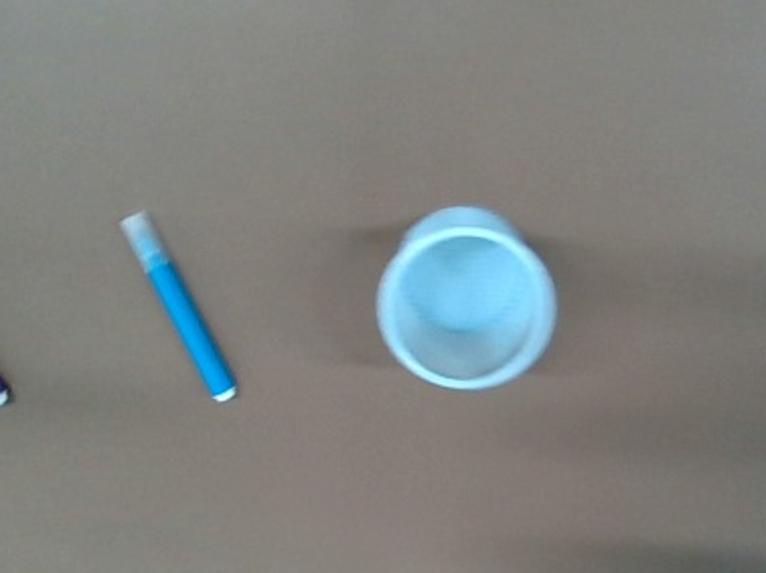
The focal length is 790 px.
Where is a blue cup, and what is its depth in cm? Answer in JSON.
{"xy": [467, 298], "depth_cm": 50.7}
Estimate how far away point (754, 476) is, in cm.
56.6
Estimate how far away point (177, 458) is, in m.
0.56
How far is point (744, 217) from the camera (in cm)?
49.4
